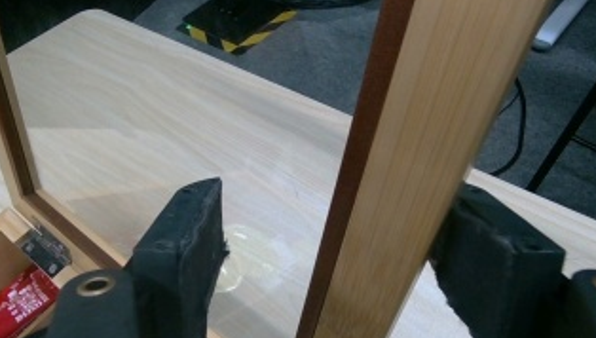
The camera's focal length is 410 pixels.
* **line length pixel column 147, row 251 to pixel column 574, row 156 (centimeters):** 131.1
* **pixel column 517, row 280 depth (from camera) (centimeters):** 7.0
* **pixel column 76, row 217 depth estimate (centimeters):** 21.7
